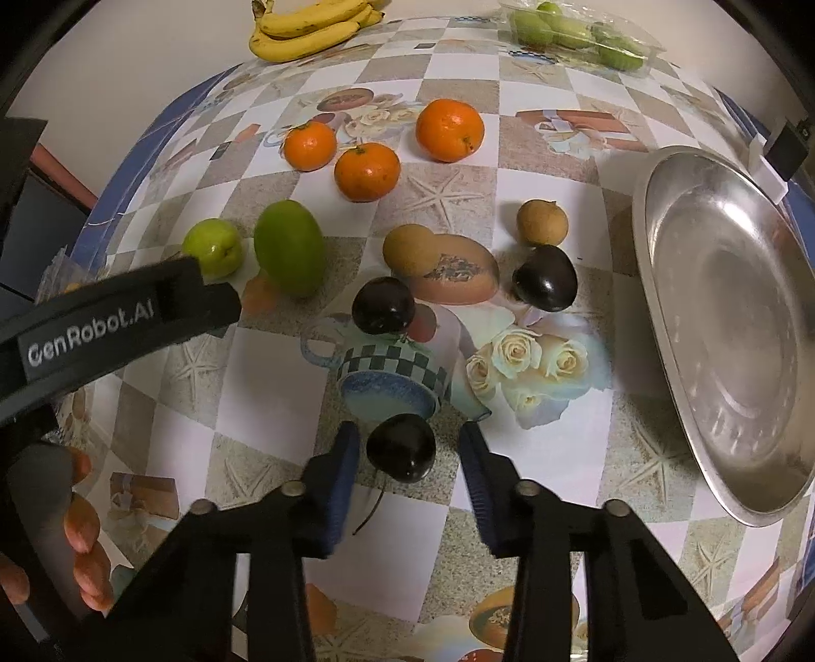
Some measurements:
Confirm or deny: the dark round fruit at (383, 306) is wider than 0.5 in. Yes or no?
Yes
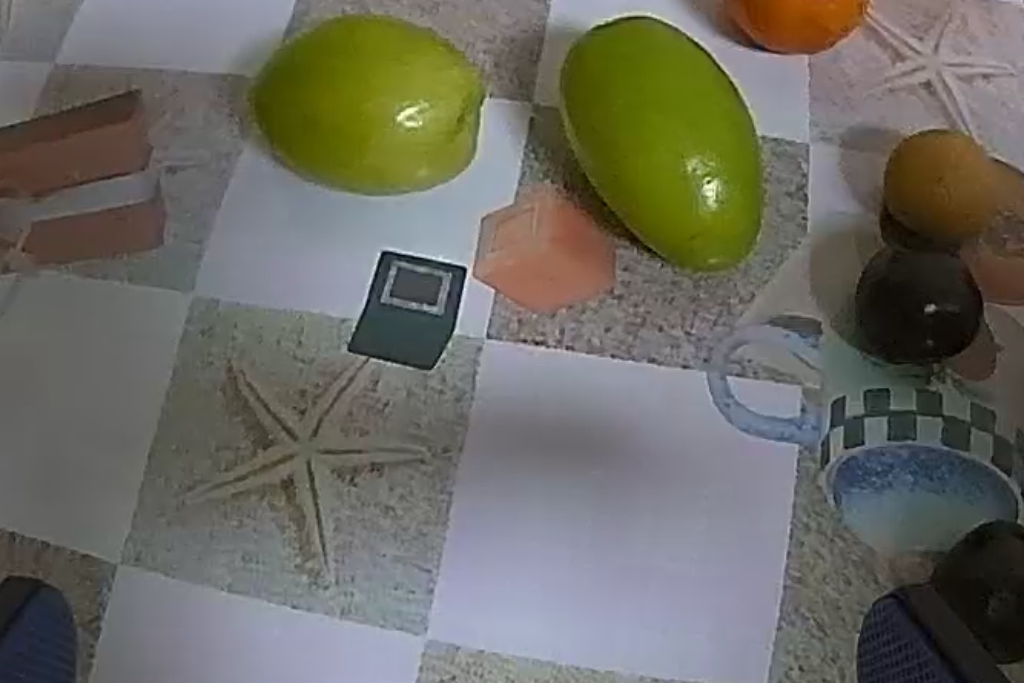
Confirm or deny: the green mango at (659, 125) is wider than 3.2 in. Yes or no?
No
